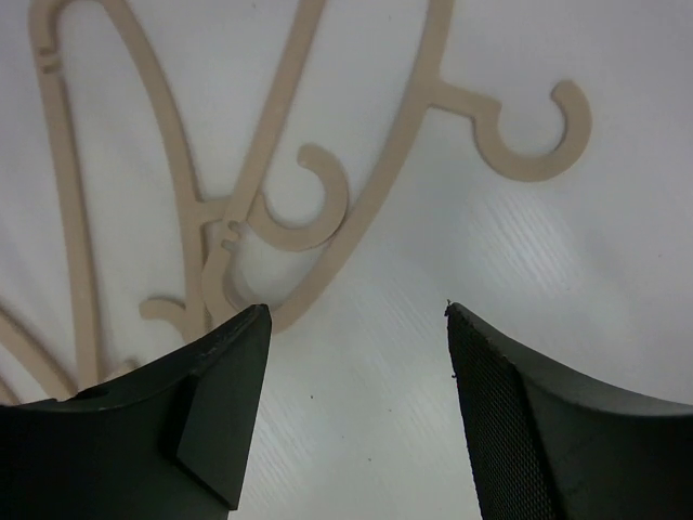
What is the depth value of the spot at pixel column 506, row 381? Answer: Approx. 9.1 centimetres
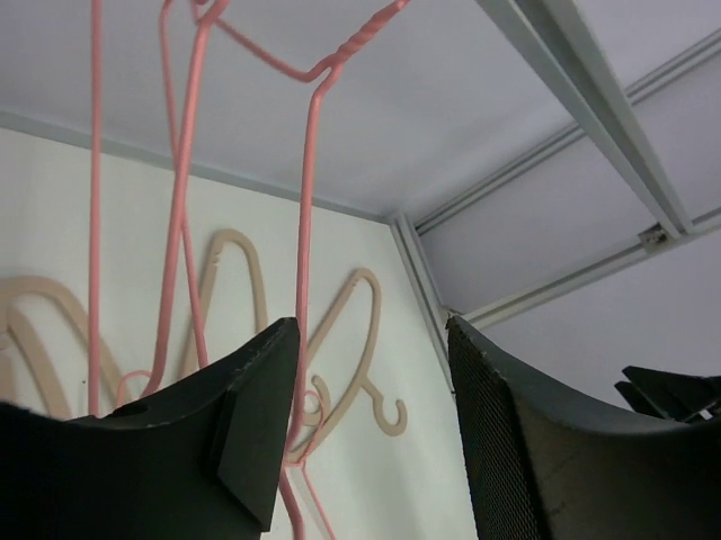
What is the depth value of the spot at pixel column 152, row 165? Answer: Approx. 61.0 centimetres
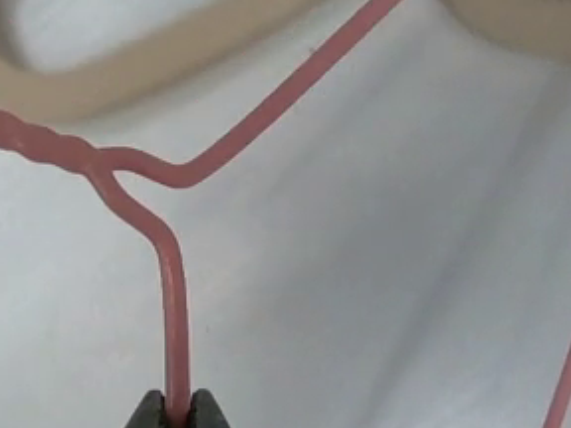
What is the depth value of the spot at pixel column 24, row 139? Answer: Approx. 25.4 centimetres
